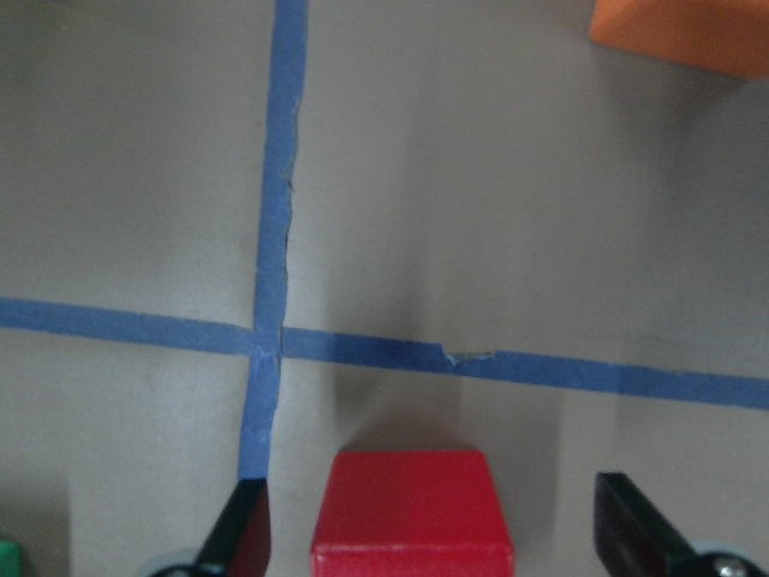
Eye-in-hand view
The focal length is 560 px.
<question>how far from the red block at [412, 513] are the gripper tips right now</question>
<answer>0.5 inches</answer>
